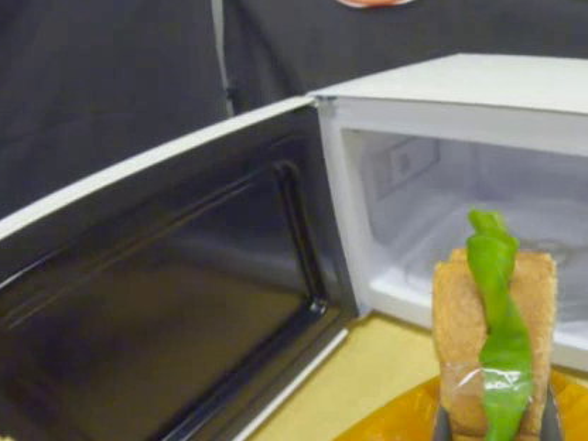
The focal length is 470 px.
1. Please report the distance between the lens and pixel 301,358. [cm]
39.9 centimetres
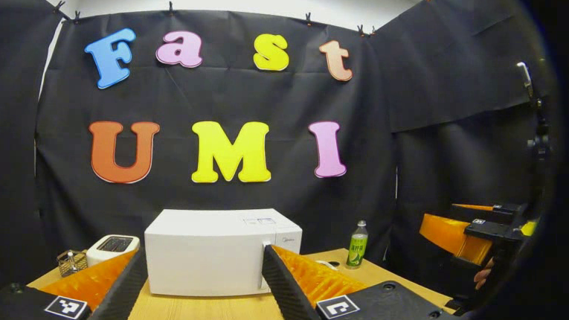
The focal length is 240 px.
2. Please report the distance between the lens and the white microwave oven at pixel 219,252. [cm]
51.8 centimetres
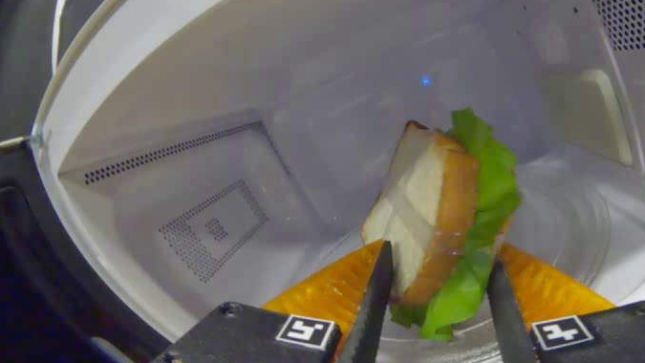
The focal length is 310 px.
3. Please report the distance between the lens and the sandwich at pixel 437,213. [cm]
10.6 centimetres
